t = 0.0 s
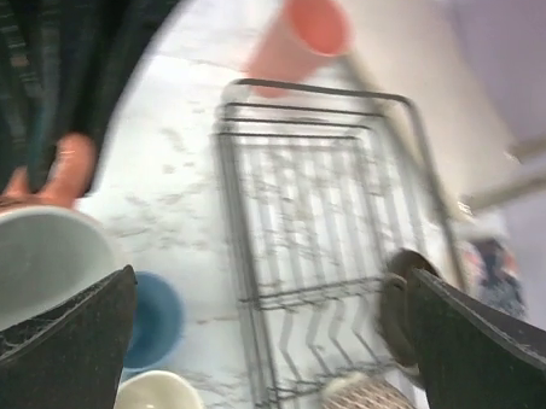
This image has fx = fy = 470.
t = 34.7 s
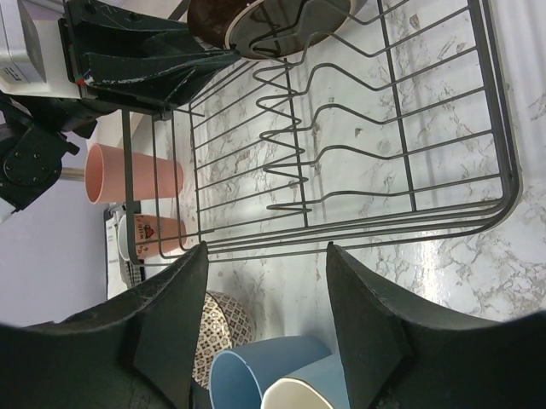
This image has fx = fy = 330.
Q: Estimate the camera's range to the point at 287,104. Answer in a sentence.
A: The z-distance from the camera to the point at 287,104 is 38.3 cm.
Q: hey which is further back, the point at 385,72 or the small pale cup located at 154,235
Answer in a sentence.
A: For the point at 385,72 versus the small pale cup located at 154,235, the deeper object is the small pale cup located at 154,235.
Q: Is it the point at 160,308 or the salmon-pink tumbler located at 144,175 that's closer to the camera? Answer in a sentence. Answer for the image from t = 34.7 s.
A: Looking at the point at 160,308 and the salmon-pink tumbler located at 144,175, the camera sits closer to the point at 160,308.
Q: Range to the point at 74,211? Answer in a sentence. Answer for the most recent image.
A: Relative to the camera, the point at 74,211 sits at a depth of 77.0 cm.
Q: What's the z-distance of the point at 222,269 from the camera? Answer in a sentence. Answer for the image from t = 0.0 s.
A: The distance between the lens and the point at 222,269 is 52.6 cm.
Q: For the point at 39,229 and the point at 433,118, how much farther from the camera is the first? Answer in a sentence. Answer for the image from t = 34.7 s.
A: The extra depth of the point at 39,229 over the point at 433,118 is 45.2 cm.
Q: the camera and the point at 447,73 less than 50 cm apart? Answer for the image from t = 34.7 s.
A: yes
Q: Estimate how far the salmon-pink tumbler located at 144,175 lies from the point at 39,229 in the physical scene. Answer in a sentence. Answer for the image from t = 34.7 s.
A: As the crow flies, the point at 39,229 to the salmon-pink tumbler located at 144,175 is 40.2 cm.
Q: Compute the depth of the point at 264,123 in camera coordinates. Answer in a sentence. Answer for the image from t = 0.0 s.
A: From where the picture was taken, the point at 264,123 is about 60.6 cm away.
